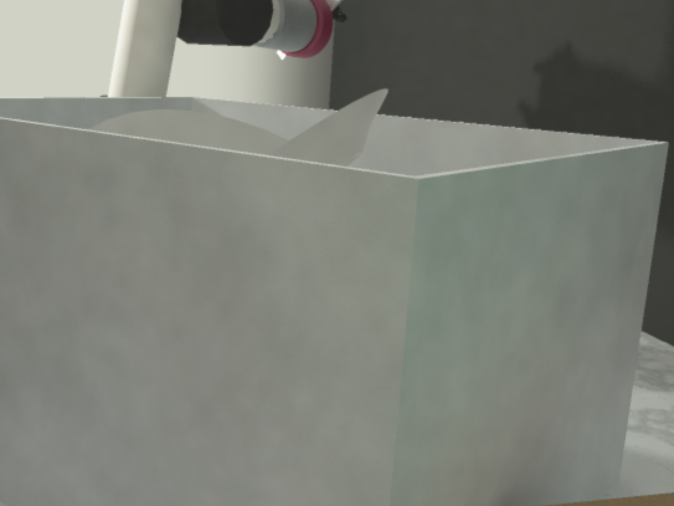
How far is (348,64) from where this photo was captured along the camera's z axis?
71.52 inches

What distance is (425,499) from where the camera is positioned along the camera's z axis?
1.192 feet

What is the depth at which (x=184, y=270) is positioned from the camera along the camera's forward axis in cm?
38.5

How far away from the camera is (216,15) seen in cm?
88.0

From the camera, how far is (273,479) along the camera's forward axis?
14.61 inches

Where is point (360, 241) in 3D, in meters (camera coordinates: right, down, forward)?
(0.009, -0.004, 0.330)

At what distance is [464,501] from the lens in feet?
1.303

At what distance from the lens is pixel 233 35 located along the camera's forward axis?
2.953 ft

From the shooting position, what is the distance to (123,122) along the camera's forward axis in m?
0.583

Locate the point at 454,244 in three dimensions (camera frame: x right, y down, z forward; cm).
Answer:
(4.5, -0.3, 34.4)

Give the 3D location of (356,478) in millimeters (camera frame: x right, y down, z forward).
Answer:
(7, 87, 346)

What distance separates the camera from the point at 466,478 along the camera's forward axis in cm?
39.4
